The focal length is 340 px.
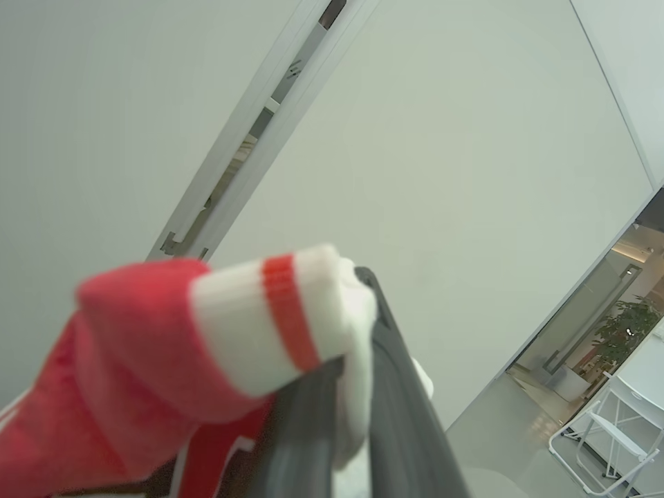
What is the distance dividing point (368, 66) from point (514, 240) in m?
0.529

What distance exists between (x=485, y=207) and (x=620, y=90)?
0.421 metres

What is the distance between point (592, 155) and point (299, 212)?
0.698 metres

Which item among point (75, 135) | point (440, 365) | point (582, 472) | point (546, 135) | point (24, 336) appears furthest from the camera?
point (582, 472)

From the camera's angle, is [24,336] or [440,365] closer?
[24,336]

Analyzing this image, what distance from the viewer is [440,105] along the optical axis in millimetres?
602

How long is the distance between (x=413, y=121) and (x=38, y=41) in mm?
524

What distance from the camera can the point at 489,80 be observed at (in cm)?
61.5

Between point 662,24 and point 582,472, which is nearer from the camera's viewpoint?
point 662,24

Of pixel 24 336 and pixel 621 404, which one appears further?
pixel 621 404

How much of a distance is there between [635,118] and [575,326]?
156.76 inches

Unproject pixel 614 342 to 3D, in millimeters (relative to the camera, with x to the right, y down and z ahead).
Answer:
(3125, 1019, 3551)

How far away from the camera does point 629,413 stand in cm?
201.0

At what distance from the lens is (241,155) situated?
543mm

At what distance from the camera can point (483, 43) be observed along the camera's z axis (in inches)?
23.01

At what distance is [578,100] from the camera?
70.7 centimetres

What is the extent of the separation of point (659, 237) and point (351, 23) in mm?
5009

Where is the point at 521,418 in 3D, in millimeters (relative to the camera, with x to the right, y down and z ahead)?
(1409, 1249, 2386)

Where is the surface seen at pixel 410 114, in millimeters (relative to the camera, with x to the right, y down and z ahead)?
(133, -228, 591)

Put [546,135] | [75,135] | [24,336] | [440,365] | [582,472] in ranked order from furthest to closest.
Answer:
1. [582,472]
2. [440,365]
3. [546,135]
4. [24,336]
5. [75,135]

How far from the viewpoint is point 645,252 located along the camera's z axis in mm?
3845

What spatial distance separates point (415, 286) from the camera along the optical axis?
29.53 inches

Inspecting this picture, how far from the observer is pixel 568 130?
726 mm
